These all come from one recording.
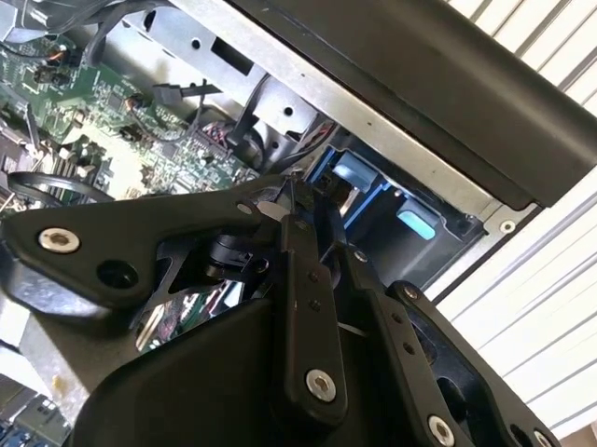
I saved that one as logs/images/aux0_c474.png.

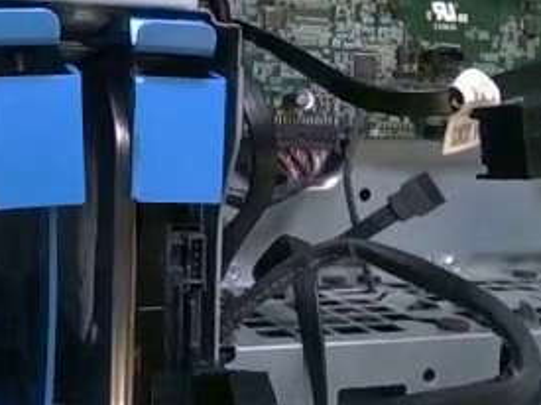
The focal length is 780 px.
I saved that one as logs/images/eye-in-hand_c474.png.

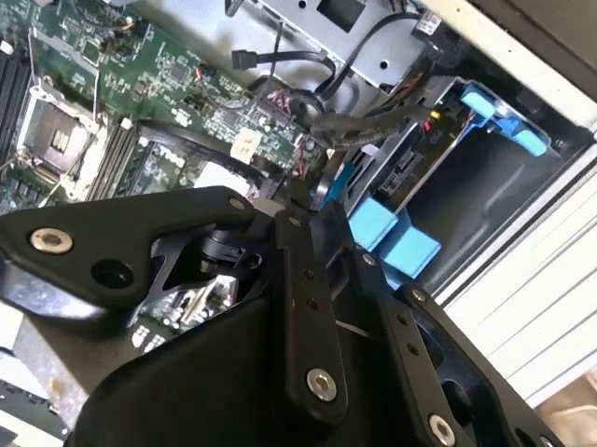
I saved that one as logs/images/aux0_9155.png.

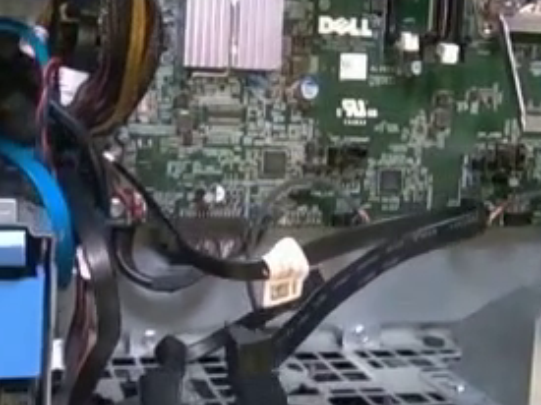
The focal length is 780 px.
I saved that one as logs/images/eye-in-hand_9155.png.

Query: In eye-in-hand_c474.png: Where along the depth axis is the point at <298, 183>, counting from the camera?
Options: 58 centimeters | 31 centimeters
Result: 31 centimeters
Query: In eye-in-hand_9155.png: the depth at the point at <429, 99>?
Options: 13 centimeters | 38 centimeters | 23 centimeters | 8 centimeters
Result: 38 centimeters
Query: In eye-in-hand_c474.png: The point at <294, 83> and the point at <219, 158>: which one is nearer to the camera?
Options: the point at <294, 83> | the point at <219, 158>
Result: the point at <219, 158>
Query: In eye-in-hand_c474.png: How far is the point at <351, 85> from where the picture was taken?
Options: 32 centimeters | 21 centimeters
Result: 21 centimeters
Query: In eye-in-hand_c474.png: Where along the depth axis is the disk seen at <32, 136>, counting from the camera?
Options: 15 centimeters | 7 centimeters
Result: 15 centimeters
